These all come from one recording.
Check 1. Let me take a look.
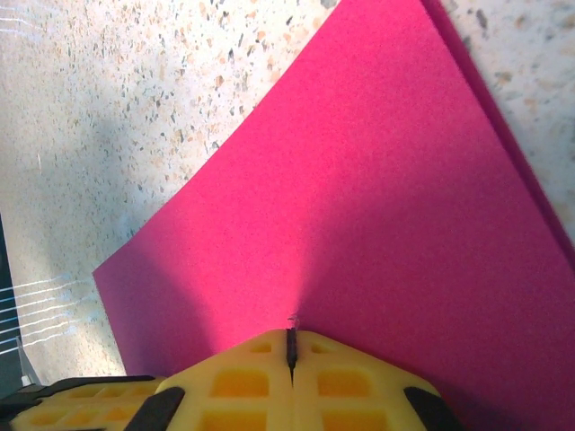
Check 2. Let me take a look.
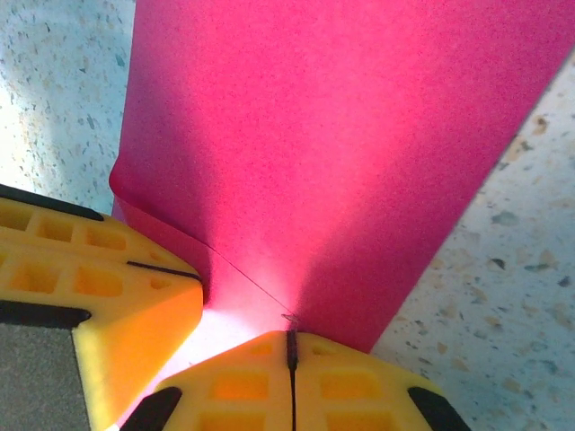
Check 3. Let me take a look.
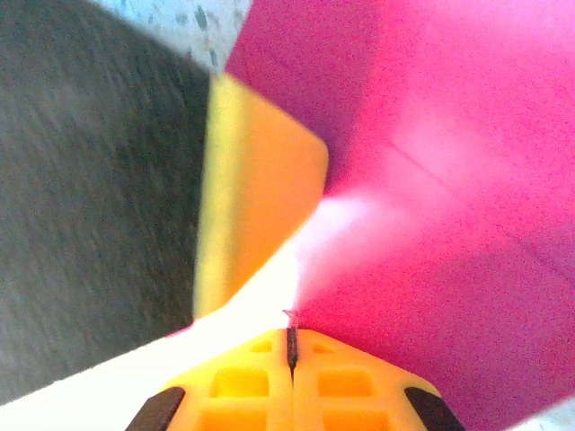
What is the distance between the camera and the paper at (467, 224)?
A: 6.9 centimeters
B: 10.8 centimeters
A: 6.9 centimeters
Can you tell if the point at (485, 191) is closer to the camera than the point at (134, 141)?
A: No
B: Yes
A: No
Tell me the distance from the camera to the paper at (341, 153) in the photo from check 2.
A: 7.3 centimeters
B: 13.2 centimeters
A: 7.3 centimeters
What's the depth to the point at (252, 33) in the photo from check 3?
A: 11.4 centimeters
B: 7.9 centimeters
B: 7.9 centimeters
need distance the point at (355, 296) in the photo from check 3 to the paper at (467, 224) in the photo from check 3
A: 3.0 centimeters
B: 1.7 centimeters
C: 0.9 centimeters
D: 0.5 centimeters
A: 3.0 centimeters
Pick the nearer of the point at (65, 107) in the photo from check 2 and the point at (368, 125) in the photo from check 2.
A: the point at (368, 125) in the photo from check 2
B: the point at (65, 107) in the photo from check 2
A: the point at (368, 125) in the photo from check 2
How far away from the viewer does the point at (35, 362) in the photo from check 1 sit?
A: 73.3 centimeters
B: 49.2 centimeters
B: 49.2 centimeters
